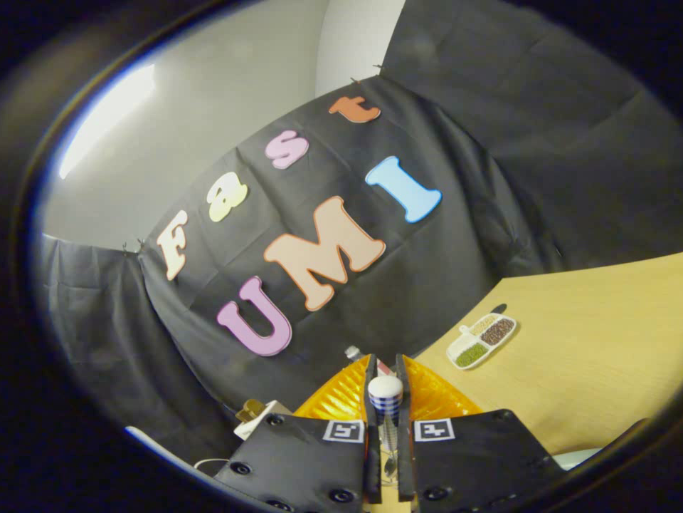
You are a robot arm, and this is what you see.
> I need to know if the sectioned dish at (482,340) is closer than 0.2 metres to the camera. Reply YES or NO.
NO.
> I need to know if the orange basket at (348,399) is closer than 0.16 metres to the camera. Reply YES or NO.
YES.
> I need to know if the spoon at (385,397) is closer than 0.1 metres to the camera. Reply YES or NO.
YES.
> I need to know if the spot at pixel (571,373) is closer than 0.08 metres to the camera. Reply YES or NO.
NO.
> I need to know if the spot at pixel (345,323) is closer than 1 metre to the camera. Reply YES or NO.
YES.
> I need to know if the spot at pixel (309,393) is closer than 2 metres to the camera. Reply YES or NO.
YES.
